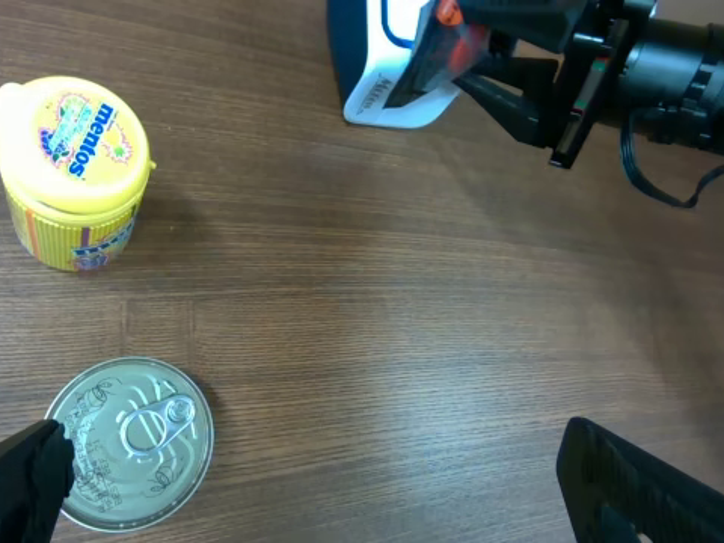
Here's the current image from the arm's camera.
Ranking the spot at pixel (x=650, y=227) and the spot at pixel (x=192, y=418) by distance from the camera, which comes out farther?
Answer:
the spot at pixel (x=650, y=227)
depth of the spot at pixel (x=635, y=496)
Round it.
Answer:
0.08 m
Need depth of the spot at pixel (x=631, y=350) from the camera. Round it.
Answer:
0.47 m
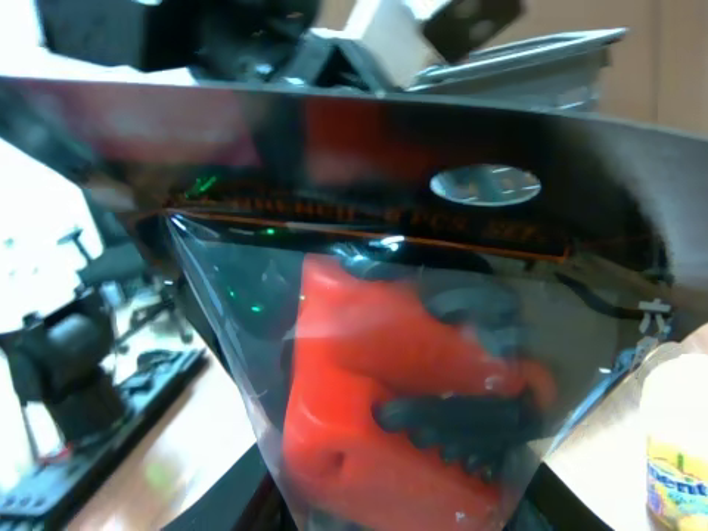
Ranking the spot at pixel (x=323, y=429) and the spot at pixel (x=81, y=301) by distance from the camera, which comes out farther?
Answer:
the spot at pixel (x=81, y=301)
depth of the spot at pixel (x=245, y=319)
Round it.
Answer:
0.07 m
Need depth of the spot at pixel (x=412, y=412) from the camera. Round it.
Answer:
0.06 m
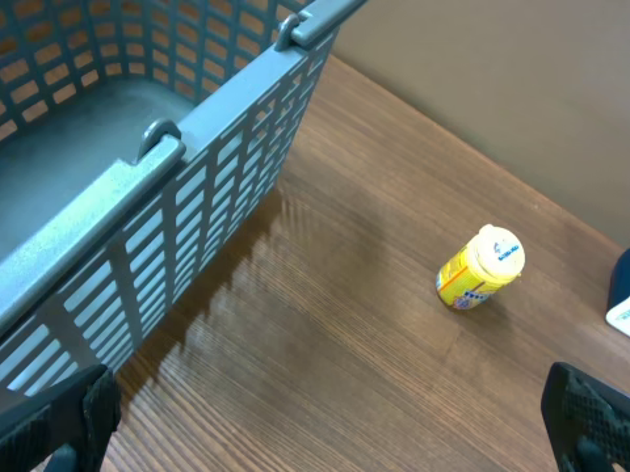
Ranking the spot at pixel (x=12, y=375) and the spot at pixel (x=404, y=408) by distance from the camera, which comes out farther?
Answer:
the spot at pixel (x=404, y=408)
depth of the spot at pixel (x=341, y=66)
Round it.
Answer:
0.66 m
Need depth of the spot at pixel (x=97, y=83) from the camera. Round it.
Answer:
0.48 m
